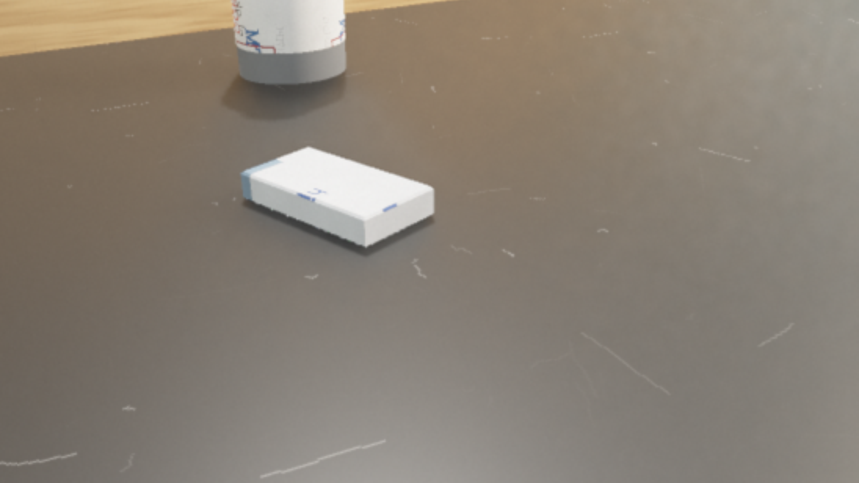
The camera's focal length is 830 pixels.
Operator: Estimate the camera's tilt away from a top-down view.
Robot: 64 deg
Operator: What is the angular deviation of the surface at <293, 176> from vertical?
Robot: 90 deg
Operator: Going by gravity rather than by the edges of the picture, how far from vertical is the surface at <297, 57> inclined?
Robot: 1 deg
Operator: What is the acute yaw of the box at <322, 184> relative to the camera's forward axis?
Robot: 50 deg
